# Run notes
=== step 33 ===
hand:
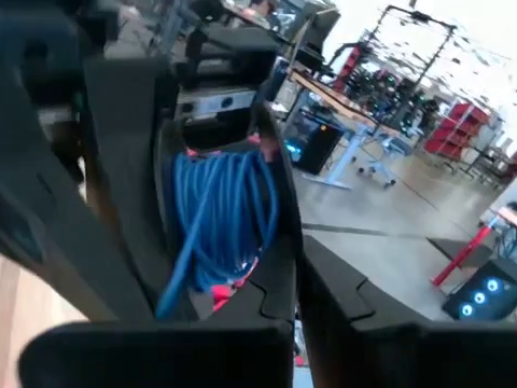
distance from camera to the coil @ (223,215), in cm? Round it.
11 cm
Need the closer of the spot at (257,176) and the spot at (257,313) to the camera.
The spot at (257,313)
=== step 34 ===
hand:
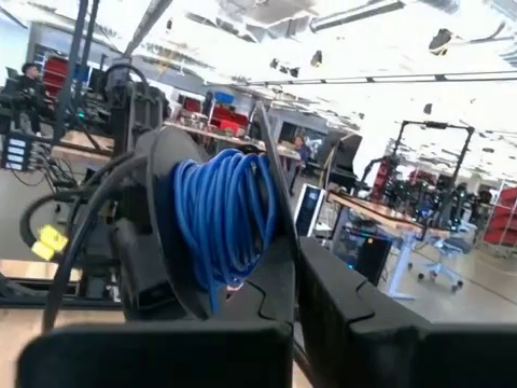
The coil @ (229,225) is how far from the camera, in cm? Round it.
11 cm
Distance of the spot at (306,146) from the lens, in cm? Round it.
564 cm
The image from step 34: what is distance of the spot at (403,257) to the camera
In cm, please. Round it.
348 cm
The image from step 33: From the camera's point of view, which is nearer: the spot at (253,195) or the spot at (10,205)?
The spot at (10,205)
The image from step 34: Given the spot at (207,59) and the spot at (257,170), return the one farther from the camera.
The spot at (207,59)
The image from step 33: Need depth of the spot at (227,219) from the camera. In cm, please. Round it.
11 cm
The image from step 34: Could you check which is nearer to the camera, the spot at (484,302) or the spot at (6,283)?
The spot at (6,283)
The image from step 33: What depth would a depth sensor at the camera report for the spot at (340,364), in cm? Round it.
6 cm
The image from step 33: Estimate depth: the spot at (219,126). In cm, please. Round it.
16 cm
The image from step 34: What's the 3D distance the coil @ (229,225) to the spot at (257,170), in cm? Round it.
2 cm
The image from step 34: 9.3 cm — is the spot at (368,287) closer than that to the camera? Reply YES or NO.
YES
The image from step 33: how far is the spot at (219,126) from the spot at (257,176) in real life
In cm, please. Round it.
6 cm
